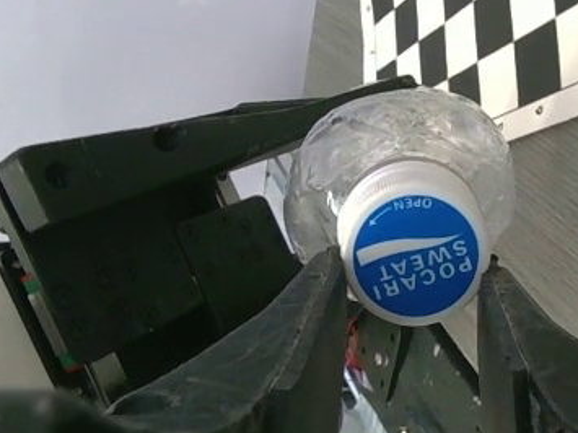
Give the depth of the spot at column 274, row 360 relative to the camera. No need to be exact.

The spot at column 274, row 360 has a depth from the camera of 9 centimetres.

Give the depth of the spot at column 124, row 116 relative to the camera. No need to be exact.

The spot at column 124, row 116 has a depth from the camera of 78 centimetres.

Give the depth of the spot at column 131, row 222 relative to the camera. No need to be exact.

The spot at column 131, row 222 has a depth from the camera of 23 centimetres.

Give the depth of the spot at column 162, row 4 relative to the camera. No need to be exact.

The spot at column 162, row 4 has a depth from the camera of 74 centimetres.

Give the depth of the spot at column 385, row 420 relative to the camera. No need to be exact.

The spot at column 385, row 420 has a depth from the camera of 51 centimetres.

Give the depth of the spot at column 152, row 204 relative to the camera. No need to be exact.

The spot at column 152, row 204 has a depth from the camera of 24 centimetres.

